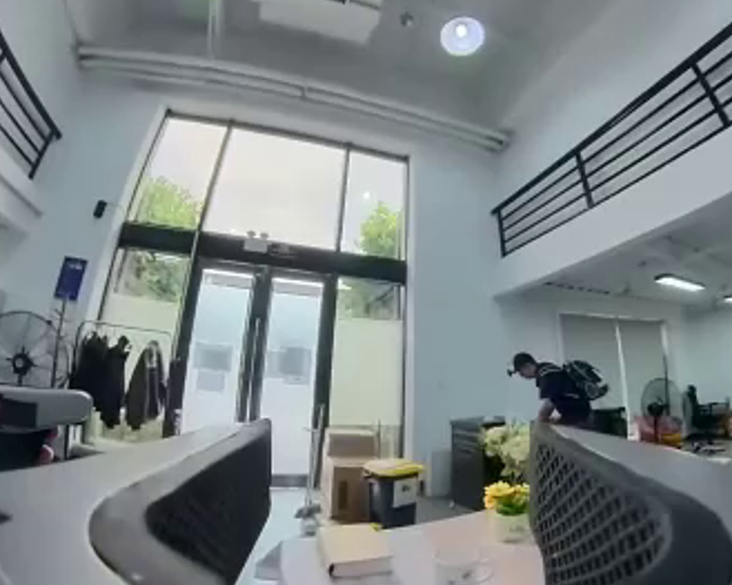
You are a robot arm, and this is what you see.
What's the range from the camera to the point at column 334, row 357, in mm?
That's 3797 millimetres.

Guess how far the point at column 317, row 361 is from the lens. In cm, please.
The depth is 371.4 centimetres.

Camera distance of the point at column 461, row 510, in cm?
It's about 279.6 centimetres away.

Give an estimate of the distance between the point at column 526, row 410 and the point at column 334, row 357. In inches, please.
~98.3 inches

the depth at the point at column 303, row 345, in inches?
The point at column 303, row 345 sits about 146.5 inches away.

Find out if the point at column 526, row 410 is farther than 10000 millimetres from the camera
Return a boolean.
False

